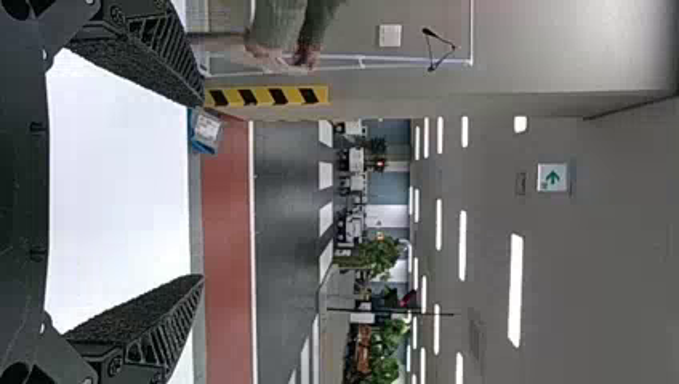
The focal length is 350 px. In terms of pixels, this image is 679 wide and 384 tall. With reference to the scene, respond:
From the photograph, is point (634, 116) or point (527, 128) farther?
point (527, 128)

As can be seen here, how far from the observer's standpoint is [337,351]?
29.094ft

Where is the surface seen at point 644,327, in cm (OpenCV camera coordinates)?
(182.7, 82.1, 205.9)

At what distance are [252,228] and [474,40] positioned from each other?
7.603 ft

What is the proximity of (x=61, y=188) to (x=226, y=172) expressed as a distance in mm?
2382

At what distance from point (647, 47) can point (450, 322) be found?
20.993 ft

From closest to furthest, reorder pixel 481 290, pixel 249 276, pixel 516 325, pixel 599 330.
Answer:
pixel 599 330 → pixel 249 276 → pixel 516 325 → pixel 481 290

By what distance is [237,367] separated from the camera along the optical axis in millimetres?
2855

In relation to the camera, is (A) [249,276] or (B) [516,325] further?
(B) [516,325]

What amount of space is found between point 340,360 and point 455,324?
4.213m

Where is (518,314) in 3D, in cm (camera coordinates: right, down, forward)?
(199.3, 138.8, 384.7)

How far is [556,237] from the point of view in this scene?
3.081m

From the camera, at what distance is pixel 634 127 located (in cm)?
214.1

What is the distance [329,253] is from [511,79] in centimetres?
672.8

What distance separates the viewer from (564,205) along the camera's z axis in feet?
9.673

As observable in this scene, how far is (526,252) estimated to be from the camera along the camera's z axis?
3699 millimetres

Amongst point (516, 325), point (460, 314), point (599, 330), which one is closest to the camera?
point (599, 330)

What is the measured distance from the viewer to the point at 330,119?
2.760 m

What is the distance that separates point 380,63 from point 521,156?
261.6 centimetres

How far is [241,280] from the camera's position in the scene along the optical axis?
9.575 feet

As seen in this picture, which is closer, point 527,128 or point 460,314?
point 527,128

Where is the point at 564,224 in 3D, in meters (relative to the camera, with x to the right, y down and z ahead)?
(1.924, 0.294, 2.945)

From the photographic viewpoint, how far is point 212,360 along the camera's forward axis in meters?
2.406
